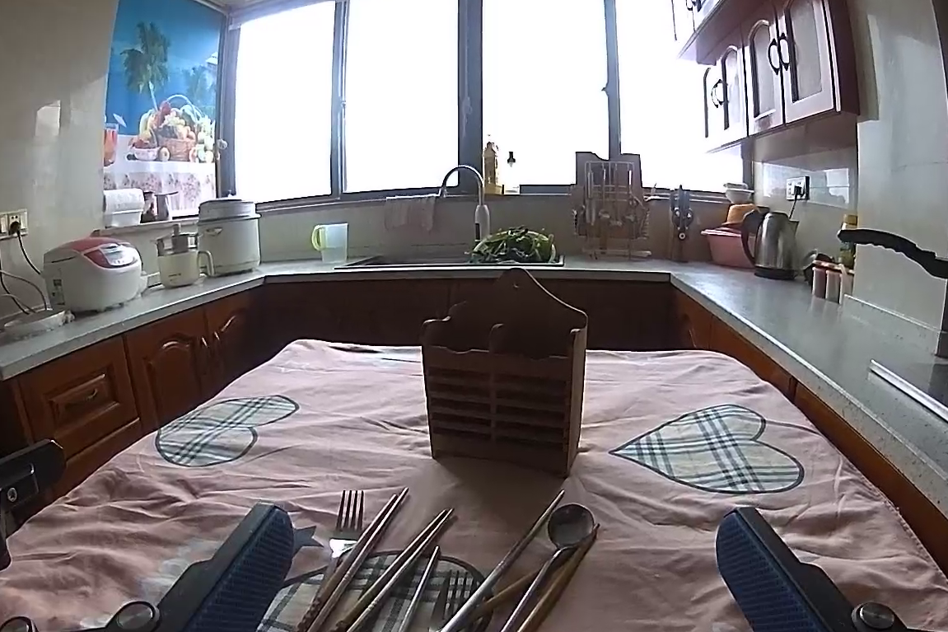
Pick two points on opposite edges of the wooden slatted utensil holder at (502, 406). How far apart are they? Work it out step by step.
Real span: about 19.1 cm
Opposite edges: (493, 460), (510, 268)
Span in pixels = sqrt((510 - 493)^2 + (460 - 268)^2) = 193 px
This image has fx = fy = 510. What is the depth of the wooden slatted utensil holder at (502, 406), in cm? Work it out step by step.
Distance = focal length * real span / span in pixels = 510 * 19.1 / 193 = 50.5 cm
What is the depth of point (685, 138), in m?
2.09
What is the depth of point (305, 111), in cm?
224.8
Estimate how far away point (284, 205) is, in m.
2.27
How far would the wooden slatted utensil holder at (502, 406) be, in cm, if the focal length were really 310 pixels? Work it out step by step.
Distance = focal length * real span / span in pixels = 310 * 19.1 / 193 = 30.7 cm
